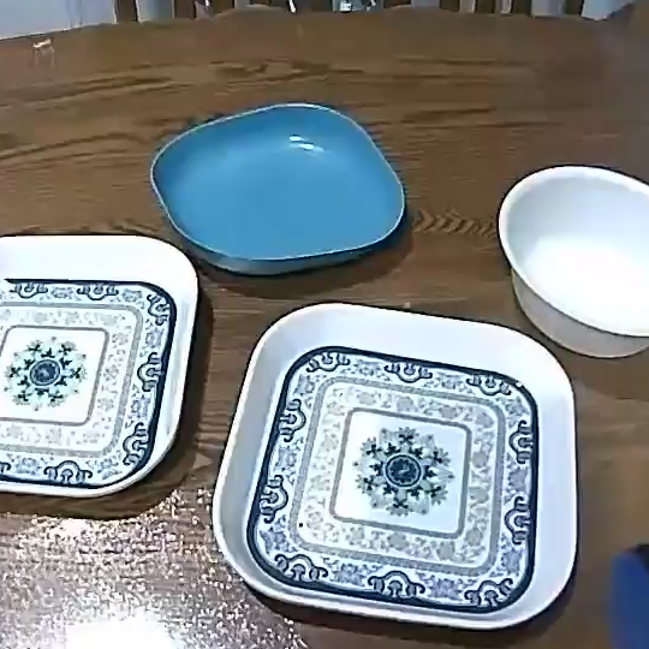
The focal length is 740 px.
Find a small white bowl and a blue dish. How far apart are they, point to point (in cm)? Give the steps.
Small white bowl: pixel (607, 258), depth ~ 38.5 cm
Blue dish: pixel (280, 188), depth ~ 42.2 cm
Gap in the image plane ~ 18.7 cm
Depth gap = 42.2 - 38.5 = 3.7 cm
Distance = sqrt(gap in the image plane**2 + depth gap**2) = sqrt(18.7**2 + 3.7**2) = 19.1 cm
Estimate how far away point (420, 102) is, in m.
0.49
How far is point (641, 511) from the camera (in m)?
0.30
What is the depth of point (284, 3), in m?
1.26
